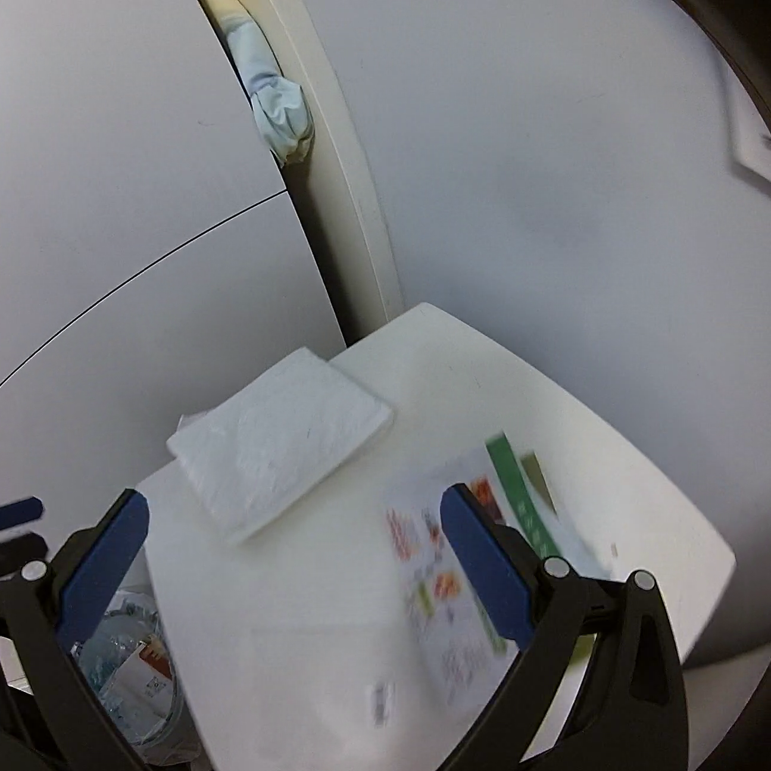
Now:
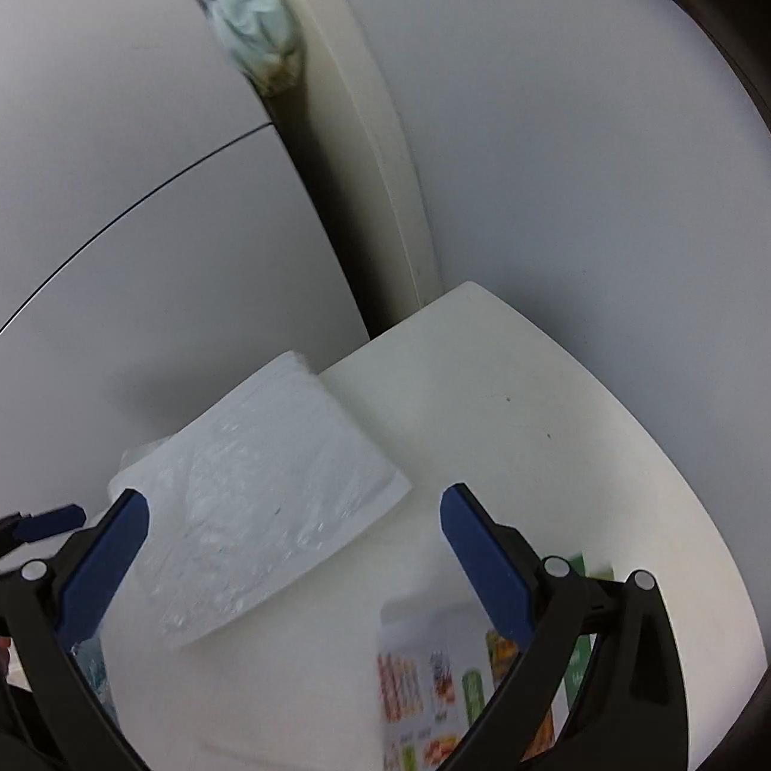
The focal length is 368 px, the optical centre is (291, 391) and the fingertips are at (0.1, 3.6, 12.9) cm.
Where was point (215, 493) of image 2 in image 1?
[260, 432]
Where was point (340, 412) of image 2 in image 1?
[343, 376]
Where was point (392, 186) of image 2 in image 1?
[369, 237]
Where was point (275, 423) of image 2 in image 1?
[299, 387]
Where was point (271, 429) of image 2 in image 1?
[297, 390]
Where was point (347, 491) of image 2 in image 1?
[352, 418]
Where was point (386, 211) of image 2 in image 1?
[364, 255]
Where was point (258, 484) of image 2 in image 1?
[290, 422]
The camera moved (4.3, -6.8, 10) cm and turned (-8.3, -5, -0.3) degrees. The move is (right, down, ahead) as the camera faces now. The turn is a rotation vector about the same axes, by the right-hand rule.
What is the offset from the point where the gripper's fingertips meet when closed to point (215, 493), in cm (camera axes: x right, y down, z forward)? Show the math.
In image 1: (260, 432)
Lens distortion: small
Corrected for the turn = (260, 432) rotated by (8.3, 5, 0.3) degrees = (292, 378)
Shift in y = 378 - 493 = -115 px
Pixels from centre = 378 - 391 = -13 px
Depth = (focal length × move down - pixels from centre × move ahead) / shift = (368 × (-6.8) - (-13) × 10) / (-115) = (-2502.4 - (-130)) / (-115) = -2372.4 / (-115) = 20.6 cm
Right of the camera ≈ -4.4 cm
Down from the camera ≈ 5.9 cm
Offset = (right, down, depth) - fingertips = (-4.4, 5.9, 20.6) - (0.1, 3.6, 12.9) = (-4.5, 2.3, 7.7) cm
Between the fingers? no
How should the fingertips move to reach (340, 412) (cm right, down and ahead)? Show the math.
In image 1: (343, 376)
Lens distortion: small
Corrected for the turn = (343, 376) rotated by (8.3, 5, 0.3) degrees = (378, 322)
Shift in y = 322 - 412 = -90 px
Pixels from centre = 322 - 391 = -69 px
Depth = (focal length × move down - pixels from centre × move ahead) / shift = (368 × (-6.8) - (-69) × 10) / (-90) = (-2502.4 - (-690)) / (-90) = -1812.4 / (-90) = 20.1 cm
Right of the camera = (x - centre x) × depth / focal length = (340 - 291) × 20.1 / 368 = 2.7 cm
Down from the camera = (y - centre y) × depth / focal length = (412 - 391) × 20.1 / 368 = 1.1 cm
Offset = (right, down, depth) - fingertips = (2.7, 1.1, 20.1) - (0.1, 3.6, 12.9) = (2.6, -2.5, 7.2) cm
Between the fingers? no
